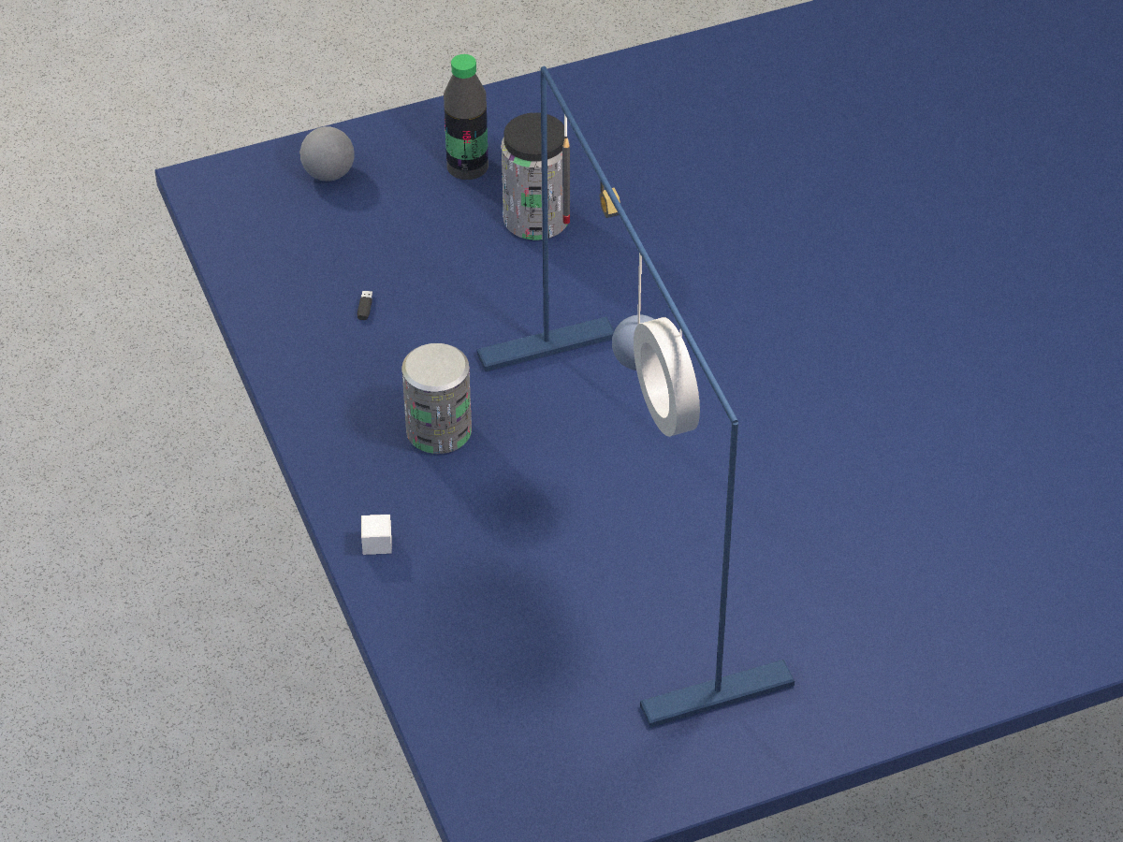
Looking at this photo, is the ball at [327, 153] or the spot at [899, 630] farther from where the picture was taken? Answer: Farther: the ball at [327, 153]
Depth reading at the bottle at [465, 121]? Answer: The depth is 3.24m.
What is the depth separation between the jar at [529, 176] and the spot at [138, 11], the farther of the two? Answer: 1.71m more distance.
Is the USB stick at [365, 305] less than 5m from the camera? Answer: yep
Pick the nearer of the spot at [659, 486] and the spot at [916, 771]. Answer: The spot at [659, 486] sits closer.
